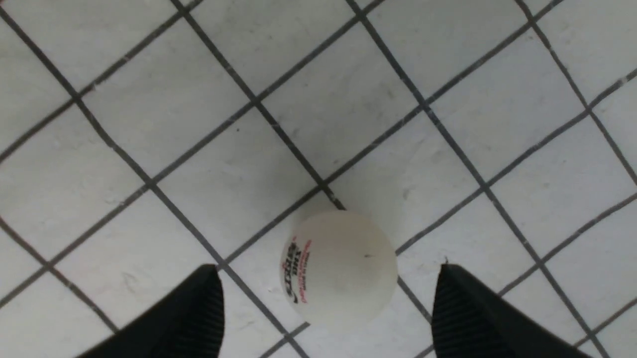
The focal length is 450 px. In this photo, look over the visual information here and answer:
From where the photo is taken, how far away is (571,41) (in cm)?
16.8

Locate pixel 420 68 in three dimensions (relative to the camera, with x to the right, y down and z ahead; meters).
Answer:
(0.036, -0.043, 0.165)

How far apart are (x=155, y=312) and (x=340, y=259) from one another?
0.196ft

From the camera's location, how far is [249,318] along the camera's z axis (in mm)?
173

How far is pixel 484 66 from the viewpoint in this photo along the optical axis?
16.7 cm

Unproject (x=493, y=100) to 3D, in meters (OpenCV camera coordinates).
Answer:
(0.065, -0.032, 0.169)

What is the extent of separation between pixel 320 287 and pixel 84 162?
0.316ft

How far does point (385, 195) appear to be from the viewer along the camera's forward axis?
0.171 m

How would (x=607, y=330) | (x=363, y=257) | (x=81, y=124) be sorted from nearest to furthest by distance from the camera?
(x=363, y=257) → (x=81, y=124) → (x=607, y=330)

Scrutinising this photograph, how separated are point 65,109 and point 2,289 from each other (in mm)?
71

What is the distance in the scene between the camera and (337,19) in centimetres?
16.0

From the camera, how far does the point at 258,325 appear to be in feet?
0.571

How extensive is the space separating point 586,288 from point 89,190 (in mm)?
196

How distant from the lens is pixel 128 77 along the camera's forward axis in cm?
15.8

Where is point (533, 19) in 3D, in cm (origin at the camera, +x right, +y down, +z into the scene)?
(7.8, -6.1, 16.6)

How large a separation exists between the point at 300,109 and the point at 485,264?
0.094 meters

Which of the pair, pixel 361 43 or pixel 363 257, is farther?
pixel 361 43

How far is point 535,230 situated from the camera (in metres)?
0.177

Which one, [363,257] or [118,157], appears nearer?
[363,257]

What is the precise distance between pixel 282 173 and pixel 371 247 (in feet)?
0.154

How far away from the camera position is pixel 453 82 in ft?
0.546

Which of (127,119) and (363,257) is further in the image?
(127,119)

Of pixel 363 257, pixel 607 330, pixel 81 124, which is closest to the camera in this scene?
pixel 363 257
